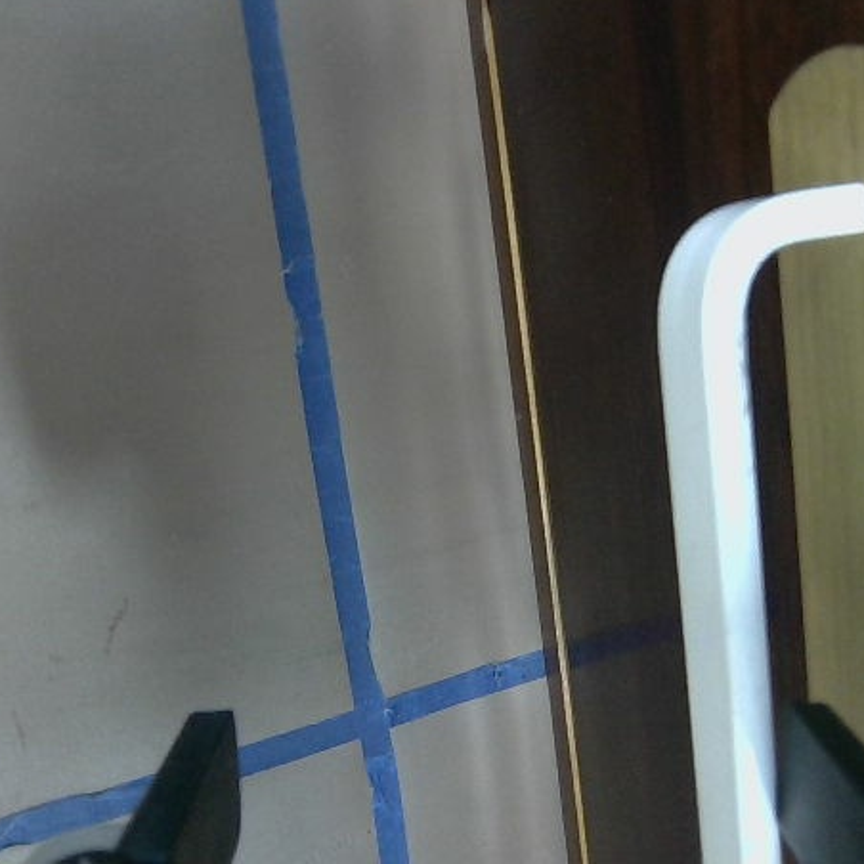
Query: Compute the lateral displacement of the pale bent handle near 713,580 from the center of the fingertips.
1: left: 31 mm 2: right: 31 mm
Result: 2: right: 31 mm
Query: Determine whether the brass plate near 859,427 is within 140 mm of the end-effector fingertips.
1: No 2: Yes
Result: 2: Yes
Query: Quick one: in the hand's frame, is the pale bent handle near 713,580 up or down from the tool line, and how far?
1: down: 33 mm 2: up: 33 mm
Result: 2: up: 33 mm
Query: How far into the scene is the pale bent handle near 713,580, counting from the camera?
1: 256 mm 2: 39 mm 3: 73 mm 4: 137 mm
Result: 4: 137 mm
